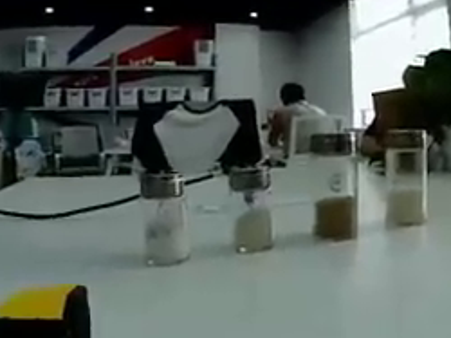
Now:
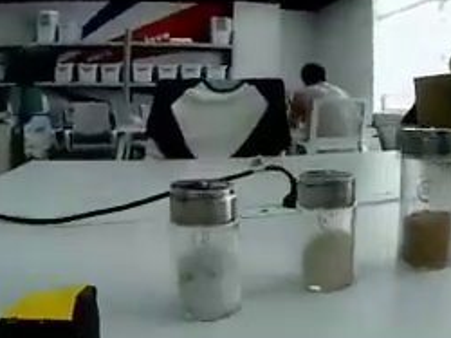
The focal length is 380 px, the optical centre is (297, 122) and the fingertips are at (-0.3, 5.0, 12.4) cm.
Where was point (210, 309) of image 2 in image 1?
[166, 257]
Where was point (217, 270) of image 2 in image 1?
[170, 227]
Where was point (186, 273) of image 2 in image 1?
[150, 232]
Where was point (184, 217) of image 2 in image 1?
[149, 193]
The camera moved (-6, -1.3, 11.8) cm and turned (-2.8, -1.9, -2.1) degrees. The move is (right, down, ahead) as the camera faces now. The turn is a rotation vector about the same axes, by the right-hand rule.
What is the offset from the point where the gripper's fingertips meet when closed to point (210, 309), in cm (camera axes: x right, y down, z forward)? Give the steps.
Same point in image 1: (166, 257)
Lens distortion: significant, but it mostly cancels in the depth
Without the rotation = (166, 257) rotated by (2.8, 1.9, 2.1) degrees = (177, 231)
Parallax in y = 231 - 309 = -78 px
Pixels from centre = 231 - 122 = 109 px
Depth = (focal length × move down - pixels from centre × move ahead) / parallax = (380 × (-1.3) - 109 × 11.8) / (-78) = (-494 - 1286.2) / (-78) = -1780.2 / (-78) = 22.8 cm
Right of the camera ≈ -5.9 cm
Down from the camera ≈ 12.5 cm
Offset = (right, down, depth) - fingertips = (-5.9, 12.5, 22.8) - (-0.3, 5.0, 12.4) = (-5.6, 7.5, 10.4) cm
Would the fingertips close on that exact spot? no
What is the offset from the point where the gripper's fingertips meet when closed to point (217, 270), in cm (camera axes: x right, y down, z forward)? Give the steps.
Same point in image 1: (170, 227)
Lens distortion: significant, but it mostly cancels in the depth
Without the rotation = (170, 227) rotated by (2.8, 1.9, 2.1) degrees = (182, 202)
Parallax in y = 202 - 270 = -68 px
Pixels from centre = 202 - 122 = 80 px
Depth = (focal length × move down - pixels from centre × move ahead) / parallax = (380 × (-1.3) - 80 × 11.8) / (-68) = (-494 - 944) / (-68) = -1438 / (-68) = 21.1 cm
Right of the camera ≈ -4.8 cm
Down from the camera ≈ 8.8 cm
Offset = (right, down, depth) - fingertips = (-4.8, 8.8, 21.1) - (-0.3, 5.0, 12.4) = (-4.5, 3.8, 8.7) cm
Would the fingertips close on that exact spot? no
